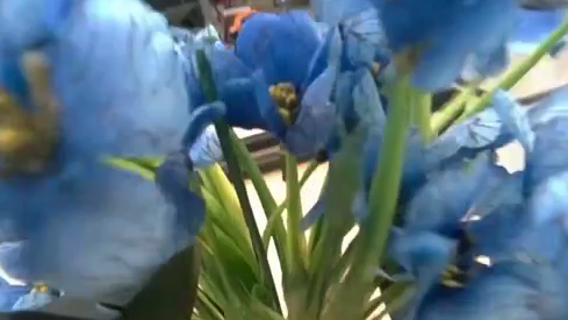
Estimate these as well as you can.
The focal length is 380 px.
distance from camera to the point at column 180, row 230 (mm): 74
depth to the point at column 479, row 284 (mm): 71
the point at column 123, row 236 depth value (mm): 67
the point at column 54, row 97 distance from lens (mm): 62
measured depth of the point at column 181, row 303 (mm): 81
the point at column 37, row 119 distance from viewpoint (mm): 62
